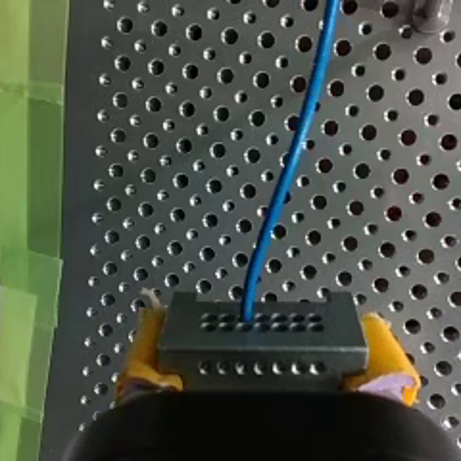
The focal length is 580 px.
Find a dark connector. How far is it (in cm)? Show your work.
Pixel: (264, 333)
Edges: (160, 341), (365, 341)
Size in the image = 365 - 160 = 205 px
Actual size ≈ 4.0 cm
Depth = focal length × actual size / size in the image = 580 × 4.0 / 205 = 11.3 cm
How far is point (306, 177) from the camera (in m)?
0.318
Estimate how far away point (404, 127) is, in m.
0.298
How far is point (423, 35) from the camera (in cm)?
28.7
